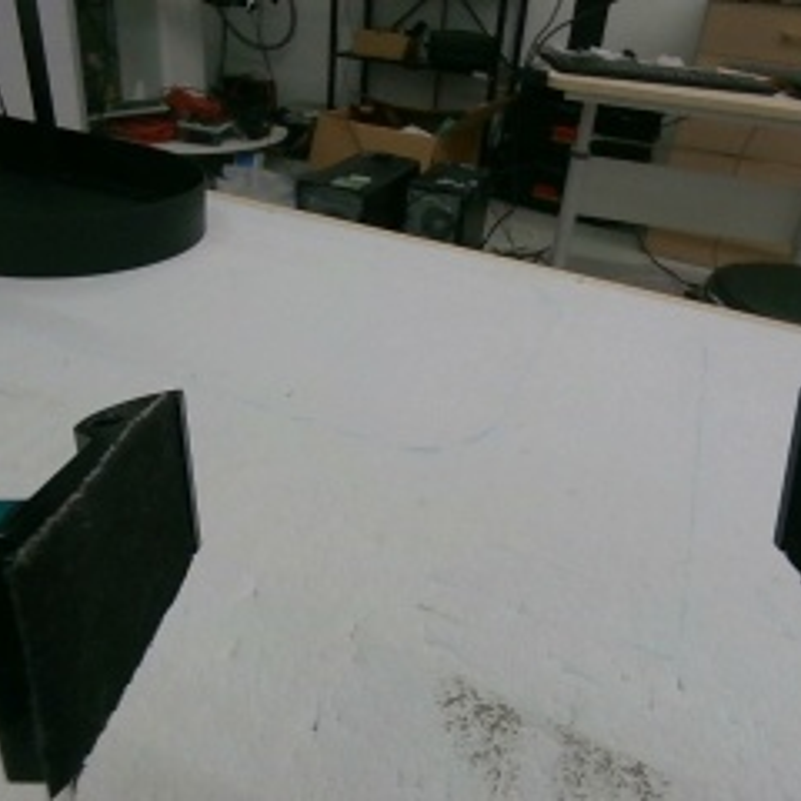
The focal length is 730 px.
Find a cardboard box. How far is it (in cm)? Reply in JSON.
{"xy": [432, 138], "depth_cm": 244.9}
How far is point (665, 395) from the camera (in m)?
0.299
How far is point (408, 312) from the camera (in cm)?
34.5
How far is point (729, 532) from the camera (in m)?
0.226
